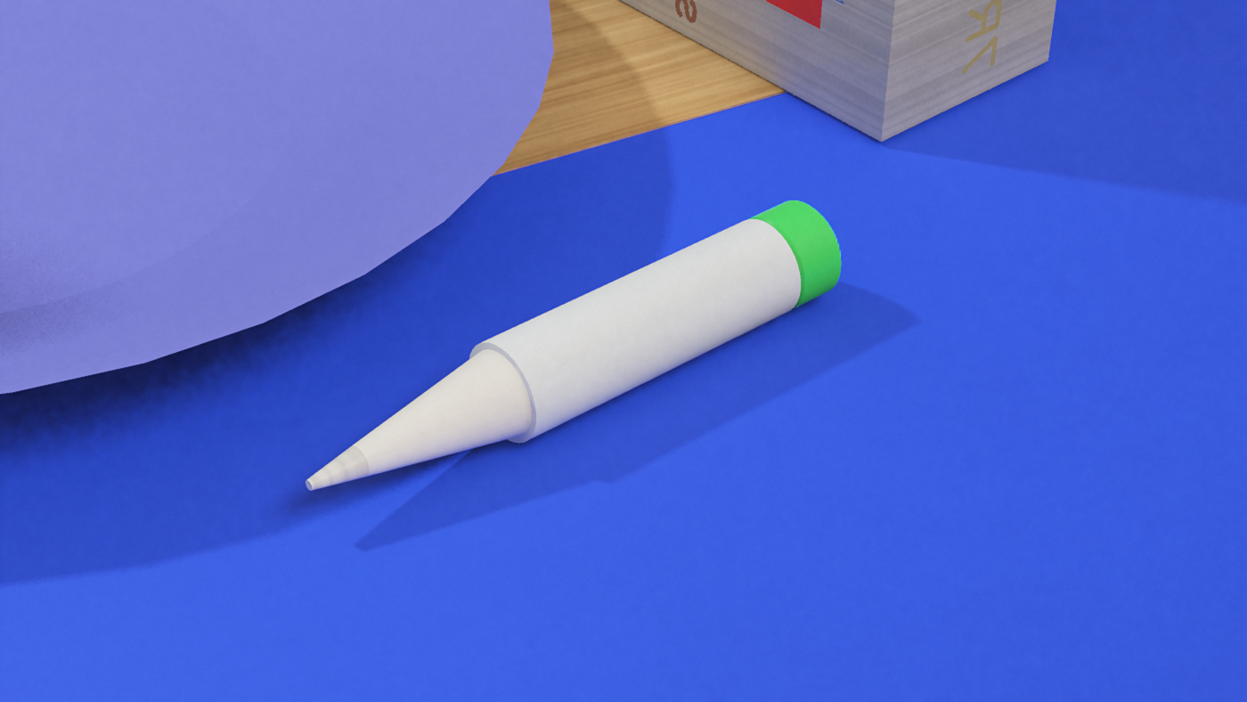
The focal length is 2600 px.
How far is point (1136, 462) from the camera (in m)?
0.425
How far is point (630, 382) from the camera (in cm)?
42.9
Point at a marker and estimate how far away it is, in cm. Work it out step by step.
Position in the image: (607, 341)
Opposite edges: (547, 312), (594, 407)
Span in the image = sqrt((594 - 547)**2 + (407 - 312)**2) = 106 px
Actual span ~ 1.7 cm
Distance from the camera = focal length * actual span / span in the image = 2600 * 1.7 / 106 = 41.7 cm
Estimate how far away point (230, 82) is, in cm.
50.9
